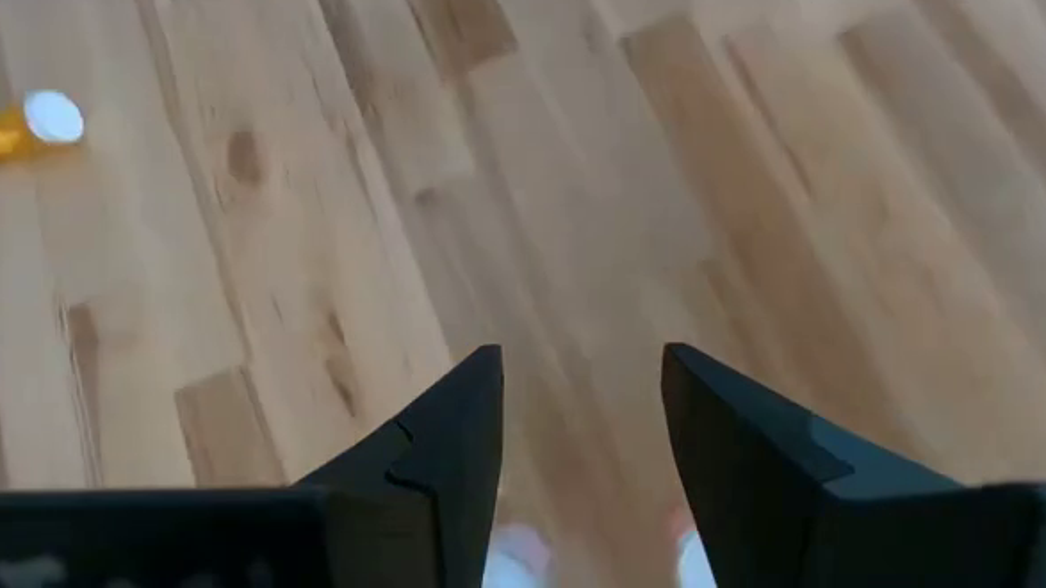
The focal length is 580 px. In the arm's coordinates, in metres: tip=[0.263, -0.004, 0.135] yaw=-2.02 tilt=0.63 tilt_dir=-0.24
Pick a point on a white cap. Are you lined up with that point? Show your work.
White cap: pixel (52, 113)
Spot straight below the gripper: (613, 397)
Gap right in the picture ≈ -0.282 m
Gap up in the picture ≈ 0.141 m
Picture right, in the arm's axes = (cos(yaw), sin(yaw)) = (cos(-2.02), sin(-2.02)) = (-0.434, -0.901)
Picture up, in the arm's axes = (-sin(yaw), cos(yaw)) = (0.901, -0.434)
Move = gap right · picture right + gap up · picture up = -0.282 · (-0.434, -0.901) + 0.141 · (0.901, -0.434) = (0.249, 0.193) m
New position = tip + move = (0.263, -0.004) + (0.249, 0.193) = (0.512, 0.189) m
Distance to move = √(0.249² + 0.193²) = 0.315 m
Lined up (within 0.02 m)? 0.315 ≥ 0.02, so no
